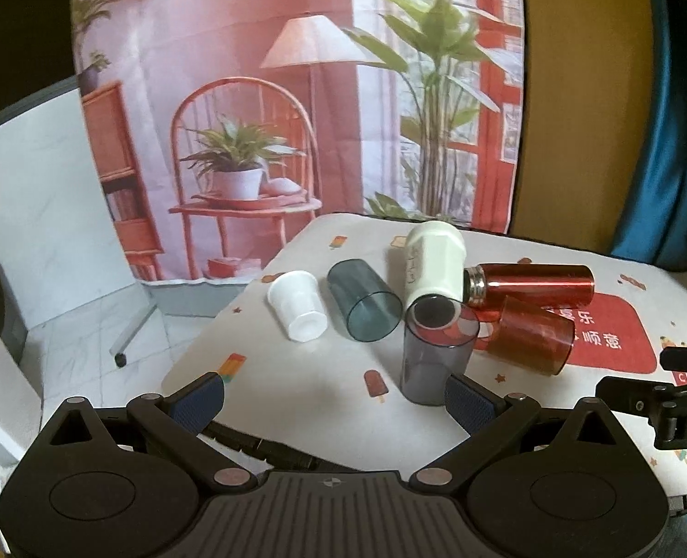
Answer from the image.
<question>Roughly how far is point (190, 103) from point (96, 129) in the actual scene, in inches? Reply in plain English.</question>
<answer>The segment joining point (190, 103) and point (96, 129) has a length of 13.9 inches.</answer>
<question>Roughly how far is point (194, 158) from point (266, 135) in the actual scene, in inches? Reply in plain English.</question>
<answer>The segment joining point (194, 158) and point (266, 135) has a length of 8.5 inches.</answer>
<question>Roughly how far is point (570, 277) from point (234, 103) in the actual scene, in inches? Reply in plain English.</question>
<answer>The segment joining point (570, 277) and point (234, 103) has a length of 30.7 inches.</answer>
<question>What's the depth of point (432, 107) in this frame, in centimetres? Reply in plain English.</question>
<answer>In camera coordinates, point (432, 107) has a depth of 68.1 centimetres.</answer>
